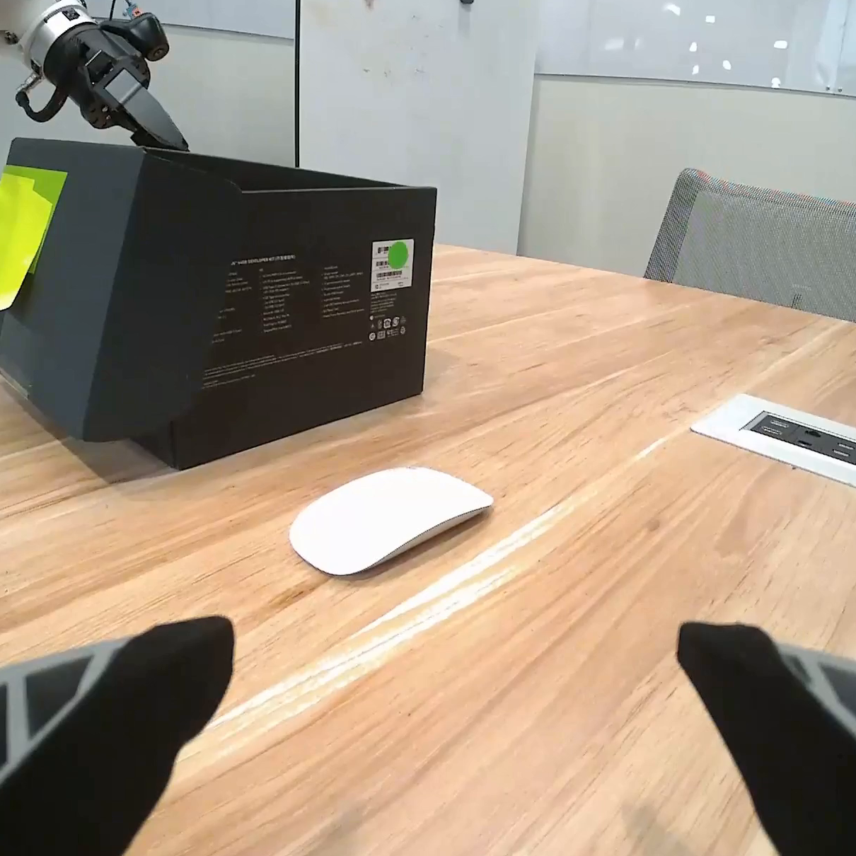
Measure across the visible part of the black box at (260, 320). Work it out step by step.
Real span ≈ 27.0 cm
Endpoints: (21, 286), (425, 344)
Span in the image = sqrt((425 - 21)^2 + (344 - 286)^2) = 408 px
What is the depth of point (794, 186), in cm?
236.8
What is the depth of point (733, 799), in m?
0.22
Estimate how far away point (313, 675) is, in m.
0.26
